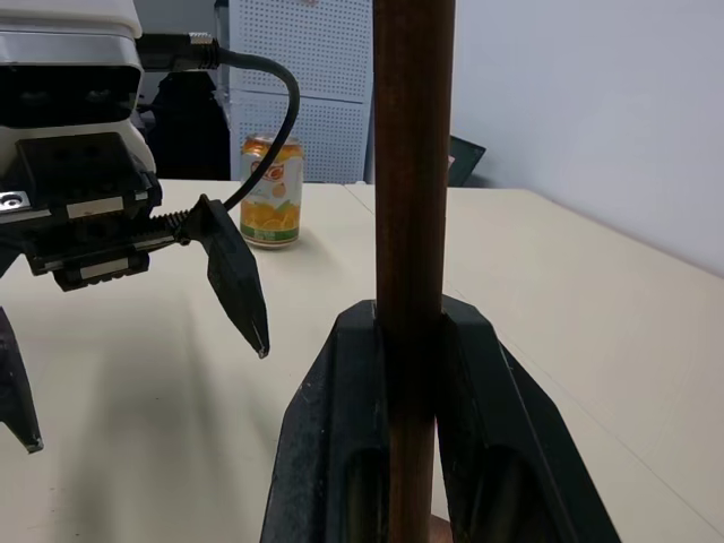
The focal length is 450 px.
Operator: In this picture, how far from the camera is the wooden pole at (413, 170) (cm)? No need to be exact. Digits only.
Robot: 7
Operator: Could you check which is nearer to the camera, pixel (299, 238) or pixel (26, 513)?
Robot: pixel (26, 513)
Operator: From where the camera stands, is pixel (215, 282) or pixel (320, 424) closer?
Robot: pixel (320, 424)
Operator: Distance of pixel (58, 155) from the lens (cm)? No need to be exact. Digits only.
Robot: 15
Operator: Depth reading at pixel (429, 189) (cm)? No need to be exact. Digits only.
Robot: 7
Operator: how far away is pixel (172, 394) from the camera in this shot
[cm] No need to be exact. Digits only.
Robot: 27
